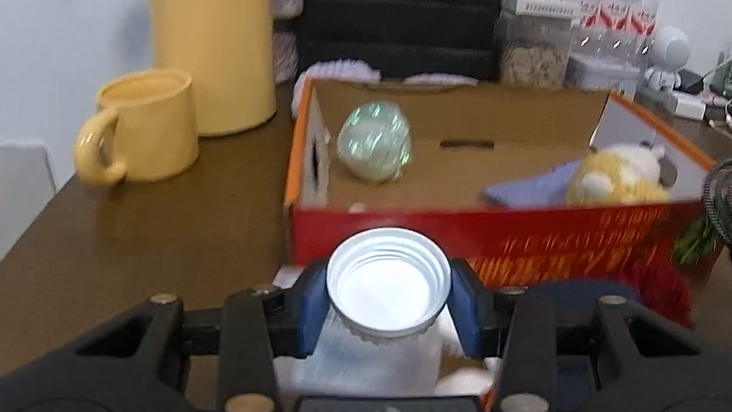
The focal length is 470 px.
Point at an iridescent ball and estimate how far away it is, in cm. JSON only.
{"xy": [375, 142], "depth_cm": 37.3}
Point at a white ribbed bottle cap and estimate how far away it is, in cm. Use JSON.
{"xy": [388, 282], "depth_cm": 13.9}
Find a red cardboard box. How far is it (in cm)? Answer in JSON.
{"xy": [546, 243], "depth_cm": 25.9}
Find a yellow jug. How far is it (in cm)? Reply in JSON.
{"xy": [208, 8], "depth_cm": 41.1}
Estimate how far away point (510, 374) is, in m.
0.07
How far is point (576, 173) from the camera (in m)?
0.33
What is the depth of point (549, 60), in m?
0.62
